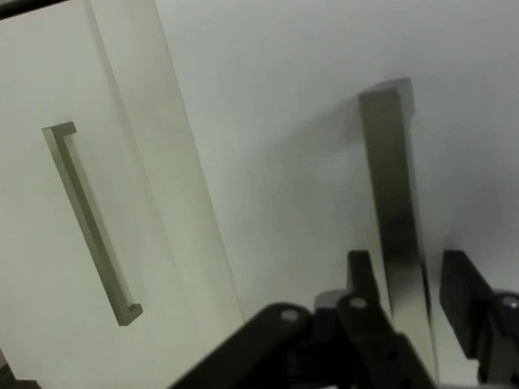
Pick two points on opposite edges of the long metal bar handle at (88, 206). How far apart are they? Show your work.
Actual span: about 23.9 cm
Endpoints: (57, 125), (132, 321)
Apparent span = sqrt((132 - 57)^2 + (321 - 125)^2) = 210 px
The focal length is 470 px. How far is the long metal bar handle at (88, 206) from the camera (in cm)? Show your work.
Depth = focal length * actual span / apparent span = 470 * 23.9 / 210 = 53.5 cm
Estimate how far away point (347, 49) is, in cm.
15.4
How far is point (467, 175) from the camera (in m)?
0.159
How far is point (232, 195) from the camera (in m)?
0.187
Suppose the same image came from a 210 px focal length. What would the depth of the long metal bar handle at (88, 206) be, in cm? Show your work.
Depth = focal length * actual span / apparent span = 210 * 23.9 / 210 = 23.9 cm
